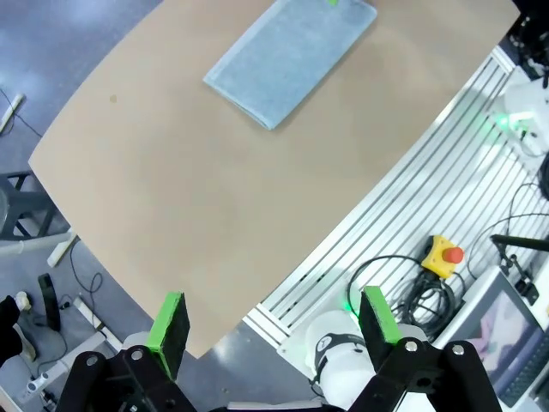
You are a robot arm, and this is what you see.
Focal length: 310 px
Order pixel (x=193, y=80) and pixel (x=521, y=273) by distance to the camera: which is closest? Tell me briefly.
Pixel (x=193, y=80) is nearer.
Check: pixel (x=123, y=44) nearer than 1000 millimetres to camera?
yes
Say how far pixel (x=404, y=186) is from pixel (x=123, y=44). Use mm. Tell me briefly.
714 millimetres or so.
farther from camera: pixel (x=404, y=186) than pixel (x=203, y=142)?
yes
Quick one: depth of pixel (x=241, y=256)? Use mm. Tell me briefly.
It's 563 millimetres away.
From where this photo was taken, how far away is pixel (x=371, y=244)? Use mm. Tell me briefly.
Estimated at 694 millimetres.
